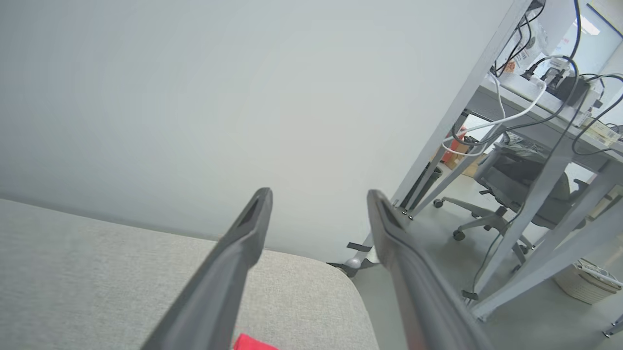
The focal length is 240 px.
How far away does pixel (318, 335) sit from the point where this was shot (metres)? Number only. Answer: 0.316
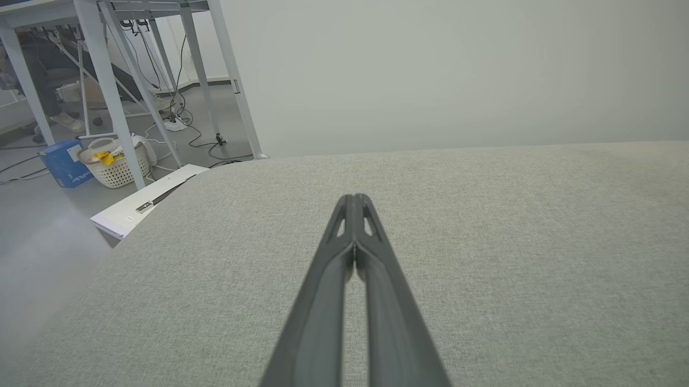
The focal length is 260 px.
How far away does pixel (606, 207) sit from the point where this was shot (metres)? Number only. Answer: 0.271
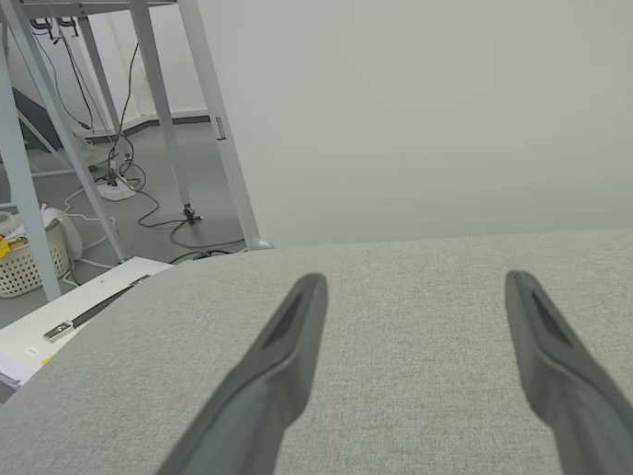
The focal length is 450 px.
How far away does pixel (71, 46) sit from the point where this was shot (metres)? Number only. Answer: 2.357
